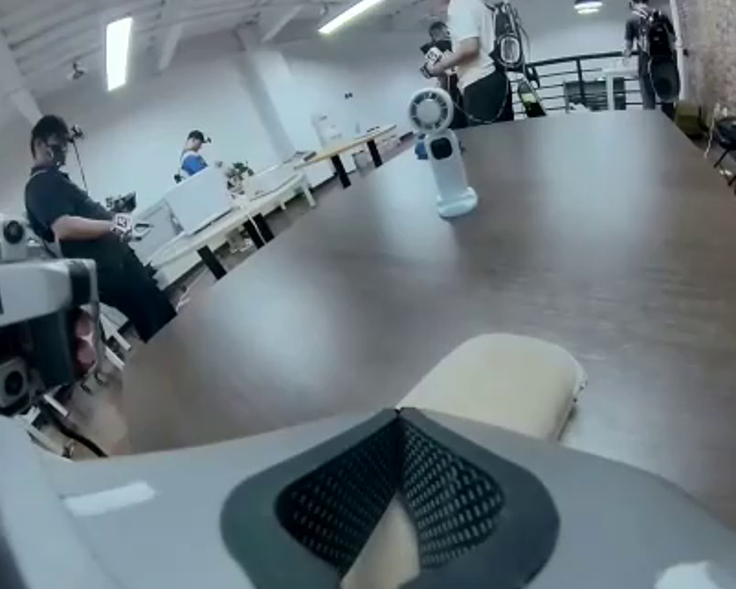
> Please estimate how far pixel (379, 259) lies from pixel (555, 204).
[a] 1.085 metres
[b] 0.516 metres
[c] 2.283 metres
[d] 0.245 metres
[d]
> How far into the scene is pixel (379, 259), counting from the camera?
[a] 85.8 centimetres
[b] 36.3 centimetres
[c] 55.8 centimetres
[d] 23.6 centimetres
[b]
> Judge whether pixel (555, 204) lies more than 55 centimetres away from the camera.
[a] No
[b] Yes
[a]
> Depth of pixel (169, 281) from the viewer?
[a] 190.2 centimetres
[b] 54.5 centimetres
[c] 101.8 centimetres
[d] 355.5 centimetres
[d]
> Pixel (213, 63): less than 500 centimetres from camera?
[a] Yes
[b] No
[a]
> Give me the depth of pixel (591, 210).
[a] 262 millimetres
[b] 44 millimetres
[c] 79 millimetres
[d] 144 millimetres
[a]
